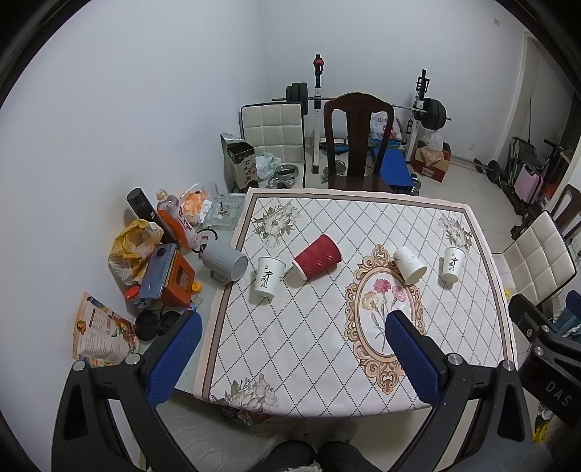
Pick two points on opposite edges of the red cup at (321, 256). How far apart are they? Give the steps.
True size ≈ 10.7 cm
Endpoints: (303, 273), (336, 245)
Apparent size = √((336 − 303)² + (273 − 245)²) = 43 px
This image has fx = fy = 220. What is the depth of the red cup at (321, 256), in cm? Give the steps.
Distance = focal length × true size ÷ apparent size = 220 × 10.7 ÷ 43 = 54.7 cm
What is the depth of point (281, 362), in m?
0.46
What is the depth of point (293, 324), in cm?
52.0
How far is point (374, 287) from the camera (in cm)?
56.0
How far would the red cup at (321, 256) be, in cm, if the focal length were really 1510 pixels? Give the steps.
Distance = focal length × true size ÷ apparent size = 1510 × 10.7 ÷ 43 = 375.7 cm
